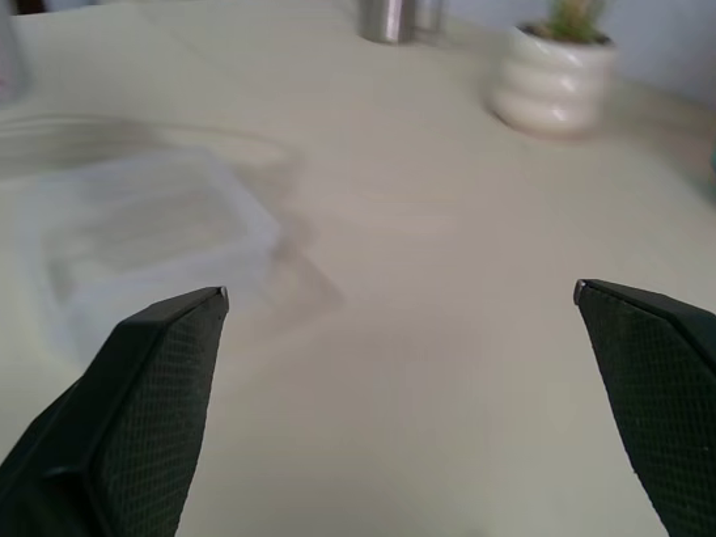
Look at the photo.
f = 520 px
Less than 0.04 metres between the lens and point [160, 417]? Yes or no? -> no
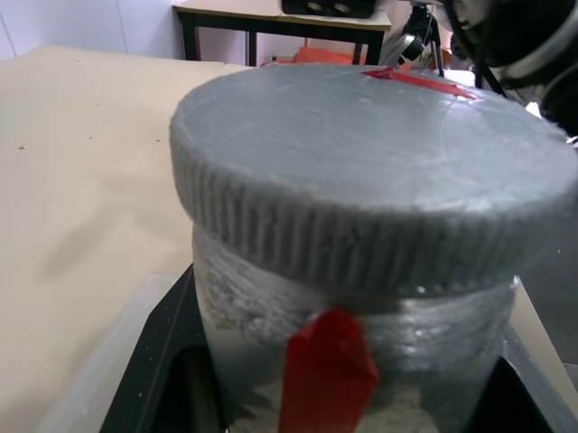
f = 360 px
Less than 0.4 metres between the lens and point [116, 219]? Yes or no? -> yes
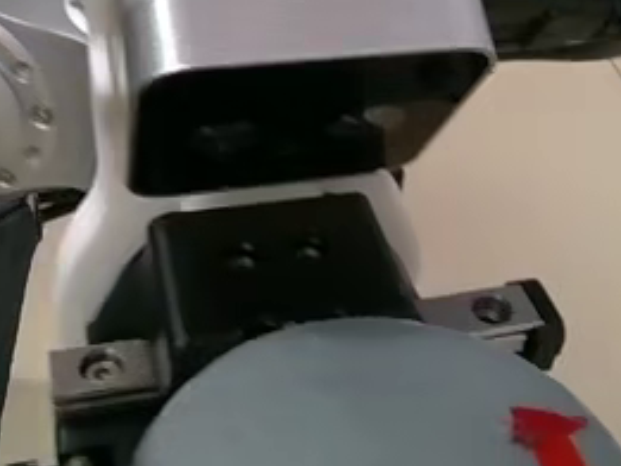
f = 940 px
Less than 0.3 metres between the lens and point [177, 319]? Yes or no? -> yes
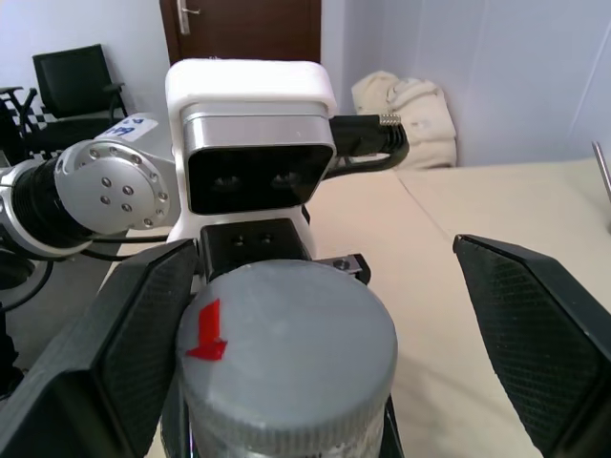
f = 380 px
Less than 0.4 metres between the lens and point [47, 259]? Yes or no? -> yes
